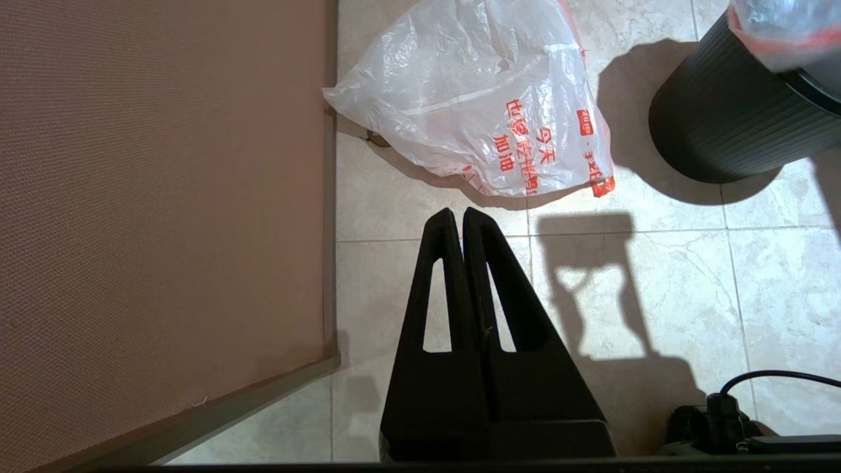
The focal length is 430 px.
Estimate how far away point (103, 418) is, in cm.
25.4
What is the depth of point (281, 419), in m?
0.63
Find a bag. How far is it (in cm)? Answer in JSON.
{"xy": [465, 86], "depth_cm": 64.9}
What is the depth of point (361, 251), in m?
0.67
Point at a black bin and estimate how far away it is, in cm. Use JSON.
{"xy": [743, 119], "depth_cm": 49.4}
